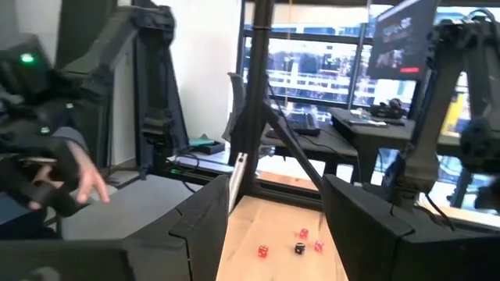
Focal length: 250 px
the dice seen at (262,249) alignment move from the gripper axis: right 0.1 cm, then down 26.4 cm
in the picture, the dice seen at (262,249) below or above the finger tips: below
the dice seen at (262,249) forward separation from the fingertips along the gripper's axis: 23.5 cm
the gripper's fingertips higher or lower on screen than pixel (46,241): higher
